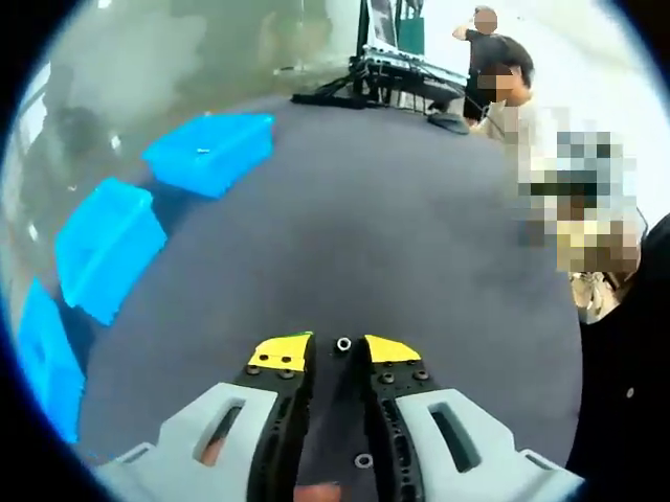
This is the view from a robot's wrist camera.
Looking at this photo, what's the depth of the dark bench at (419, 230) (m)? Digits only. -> 0.186
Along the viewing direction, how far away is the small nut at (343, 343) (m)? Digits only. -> 0.120
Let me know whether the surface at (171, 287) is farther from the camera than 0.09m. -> yes
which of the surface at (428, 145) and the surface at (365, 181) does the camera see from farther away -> surface at (428, 145)
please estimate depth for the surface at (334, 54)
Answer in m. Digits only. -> 0.697
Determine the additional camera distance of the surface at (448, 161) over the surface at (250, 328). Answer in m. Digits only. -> 0.165
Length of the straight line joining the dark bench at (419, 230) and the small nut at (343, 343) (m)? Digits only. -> 0.116
